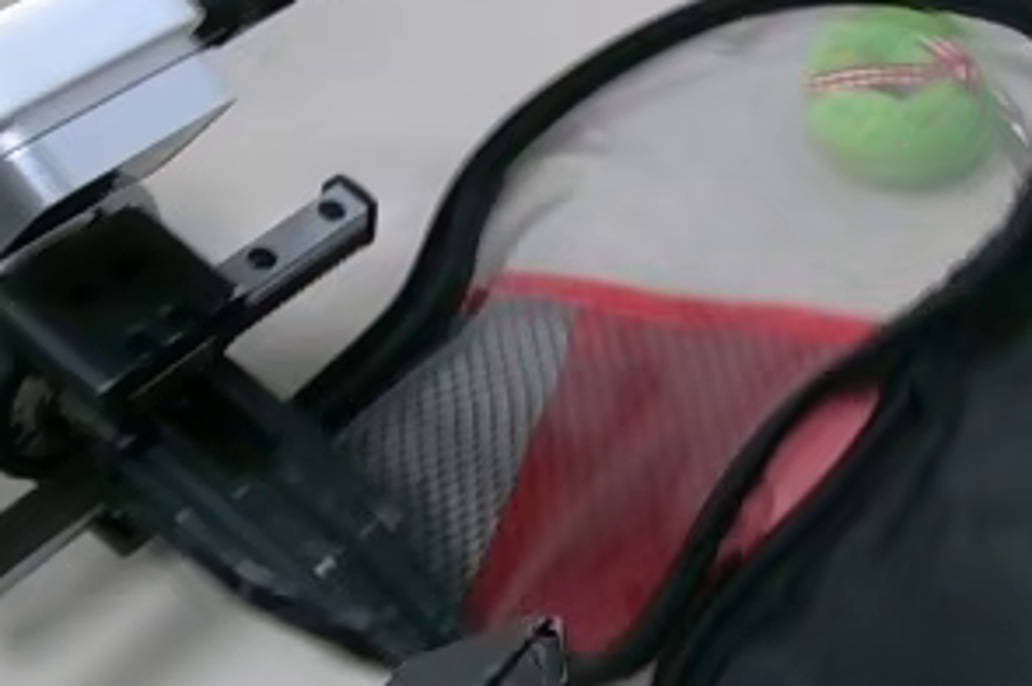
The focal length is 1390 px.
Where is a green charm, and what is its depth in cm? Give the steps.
Position in the image: (900, 110)
Edge pixels: (806, 98), (991, 98)
Apparent size = 991 - 806 = 185 px
Real size ≈ 5.1 cm
Depth = focal length * real size / apparent size = 1390 * 5.1 / 185 = 38.3 cm
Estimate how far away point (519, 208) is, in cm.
37.5
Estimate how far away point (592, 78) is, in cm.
40.9
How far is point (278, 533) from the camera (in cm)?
26.8
